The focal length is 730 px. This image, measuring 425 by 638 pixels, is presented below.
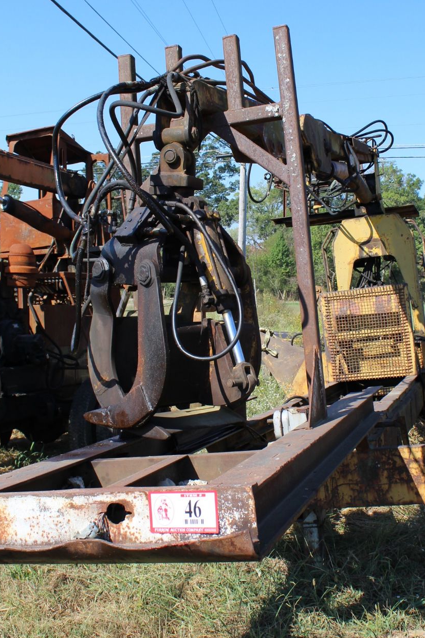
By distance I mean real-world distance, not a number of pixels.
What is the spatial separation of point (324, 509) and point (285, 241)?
145 feet

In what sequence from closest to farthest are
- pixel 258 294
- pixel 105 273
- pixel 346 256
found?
pixel 105 273
pixel 346 256
pixel 258 294

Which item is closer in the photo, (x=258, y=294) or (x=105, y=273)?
(x=105, y=273)

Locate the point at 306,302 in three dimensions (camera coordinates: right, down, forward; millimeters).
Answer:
(444, -78, 3401)

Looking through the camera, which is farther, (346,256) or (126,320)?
(346,256)

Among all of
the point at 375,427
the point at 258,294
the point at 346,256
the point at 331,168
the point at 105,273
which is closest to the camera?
the point at 105,273

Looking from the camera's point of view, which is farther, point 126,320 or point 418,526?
point 418,526

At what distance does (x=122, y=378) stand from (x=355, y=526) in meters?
2.12

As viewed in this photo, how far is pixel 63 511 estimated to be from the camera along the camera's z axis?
226cm

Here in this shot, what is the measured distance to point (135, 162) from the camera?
3909 mm

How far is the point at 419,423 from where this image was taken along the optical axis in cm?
735

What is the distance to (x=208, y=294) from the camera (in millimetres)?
3455

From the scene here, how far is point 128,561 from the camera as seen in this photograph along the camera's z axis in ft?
7.25

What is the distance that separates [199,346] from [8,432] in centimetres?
399

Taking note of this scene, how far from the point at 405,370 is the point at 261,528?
4.91 m

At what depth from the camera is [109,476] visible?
10.3ft

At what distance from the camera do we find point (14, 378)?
21.8 ft

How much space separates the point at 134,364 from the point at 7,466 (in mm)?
4488

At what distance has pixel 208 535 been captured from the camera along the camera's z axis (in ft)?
6.71

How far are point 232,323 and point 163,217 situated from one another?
596 mm

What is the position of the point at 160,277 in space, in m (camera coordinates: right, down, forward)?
(-0.23, -0.19, 3.30)

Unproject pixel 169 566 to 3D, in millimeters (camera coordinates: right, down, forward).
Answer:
(-252, 1478, 4355)

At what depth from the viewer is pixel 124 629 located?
367 centimetres
